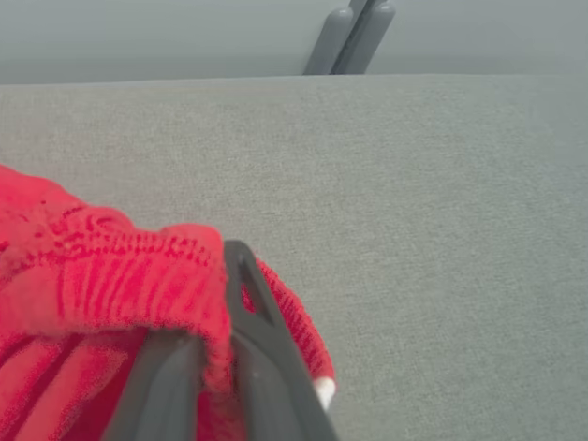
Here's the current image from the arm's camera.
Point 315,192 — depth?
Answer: around 35.0 centimeters
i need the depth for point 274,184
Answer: around 34.3 centimeters
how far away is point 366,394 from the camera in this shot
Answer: around 28.8 centimeters
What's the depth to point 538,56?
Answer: around 90.9 centimeters
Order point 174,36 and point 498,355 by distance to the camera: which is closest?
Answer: point 498,355
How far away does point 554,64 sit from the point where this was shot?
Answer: around 94.5 centimeters
